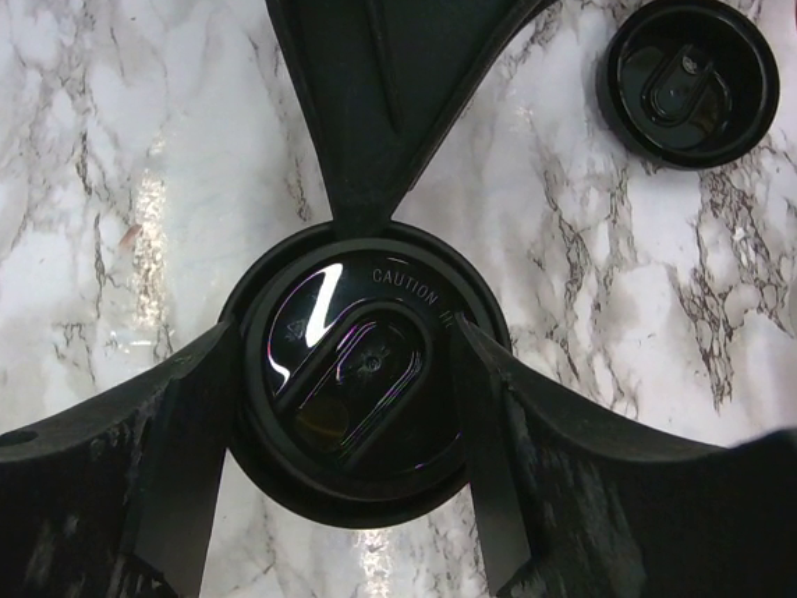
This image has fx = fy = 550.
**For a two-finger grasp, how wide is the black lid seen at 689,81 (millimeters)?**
Approximately 90 mm

